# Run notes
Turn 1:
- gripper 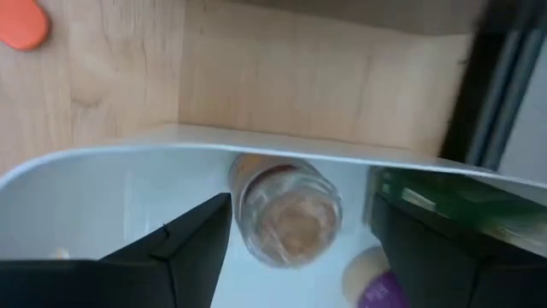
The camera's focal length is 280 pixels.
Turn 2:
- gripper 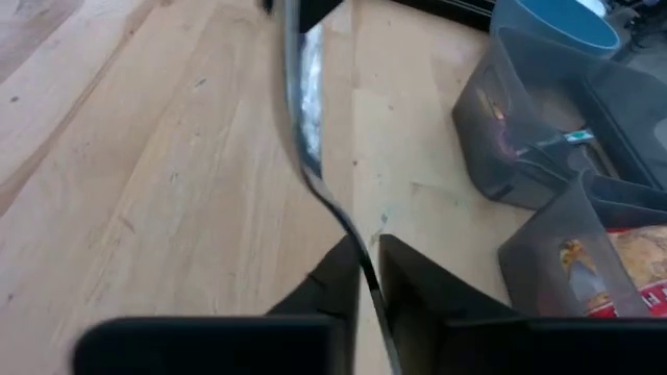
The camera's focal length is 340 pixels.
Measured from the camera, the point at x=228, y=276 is 18.3 centimeters away.
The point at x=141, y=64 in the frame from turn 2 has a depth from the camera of 25.6 centimeters.
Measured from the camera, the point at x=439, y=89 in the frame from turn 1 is 16.5 centimeters away.
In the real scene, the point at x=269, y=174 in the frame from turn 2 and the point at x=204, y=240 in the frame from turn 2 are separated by 6.3 centimeters, point to point.
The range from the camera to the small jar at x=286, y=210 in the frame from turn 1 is 9.6 centimeters.
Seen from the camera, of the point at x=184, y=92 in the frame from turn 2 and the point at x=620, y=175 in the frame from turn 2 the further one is the point at x=620, y=175 in the frame from turn 2.
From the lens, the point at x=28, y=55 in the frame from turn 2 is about 23.0 centimeters away.
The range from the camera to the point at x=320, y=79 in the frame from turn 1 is 14.8 centimeters.
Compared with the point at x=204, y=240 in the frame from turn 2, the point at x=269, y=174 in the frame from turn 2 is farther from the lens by 3.9 centimeters.
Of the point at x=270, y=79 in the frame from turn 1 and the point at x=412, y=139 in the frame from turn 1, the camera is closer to the point at x=270, y=79 in the frame from turn 1.
